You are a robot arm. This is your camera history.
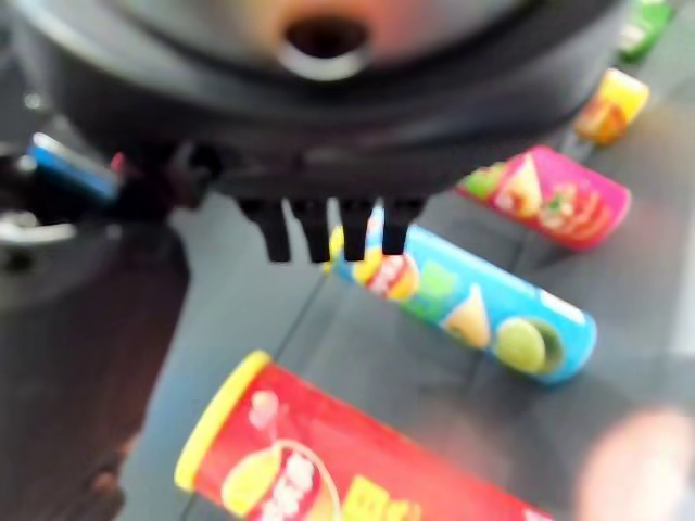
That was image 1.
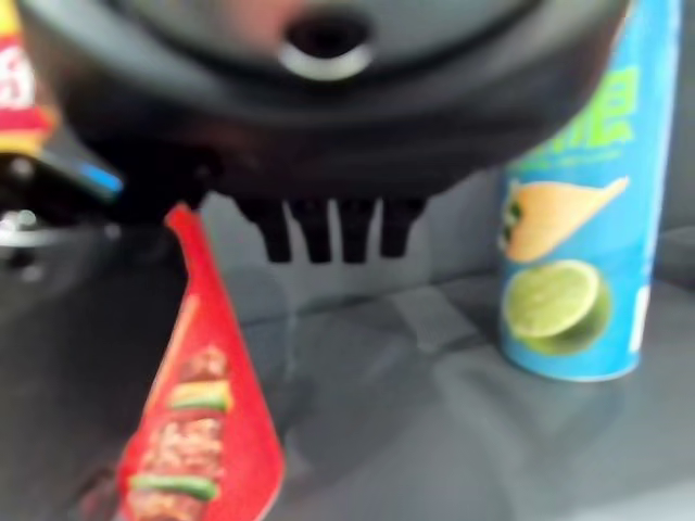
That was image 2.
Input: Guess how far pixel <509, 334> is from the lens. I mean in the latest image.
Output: 168 mm
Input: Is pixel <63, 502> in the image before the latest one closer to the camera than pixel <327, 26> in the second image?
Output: No
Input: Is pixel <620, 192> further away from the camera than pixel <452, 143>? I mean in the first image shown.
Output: Yes
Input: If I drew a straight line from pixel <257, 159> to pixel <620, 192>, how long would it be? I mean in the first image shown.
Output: 272 mm
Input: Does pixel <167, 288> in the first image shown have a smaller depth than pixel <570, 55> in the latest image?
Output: No
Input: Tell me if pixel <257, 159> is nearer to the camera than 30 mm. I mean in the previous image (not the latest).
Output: No
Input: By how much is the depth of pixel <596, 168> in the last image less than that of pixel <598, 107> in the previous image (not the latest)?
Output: 157 mm
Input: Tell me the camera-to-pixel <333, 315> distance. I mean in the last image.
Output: 253 mm
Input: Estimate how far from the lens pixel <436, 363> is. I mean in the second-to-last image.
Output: 347 mm
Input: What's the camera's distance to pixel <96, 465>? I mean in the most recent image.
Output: 61 mm
